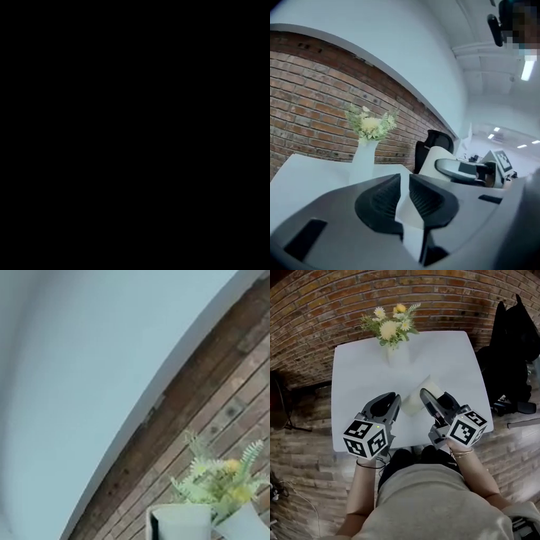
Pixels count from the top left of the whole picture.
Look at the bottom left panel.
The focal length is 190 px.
The distance from the camera to pixel (122, 361) is 0.78 m.
In the real scene, pixel (97, 450) and pixel (148, 477) are separated by 0.26 m, point to point.
From where the picture was taken, pixel (148, 477) is about 0.82 m away.
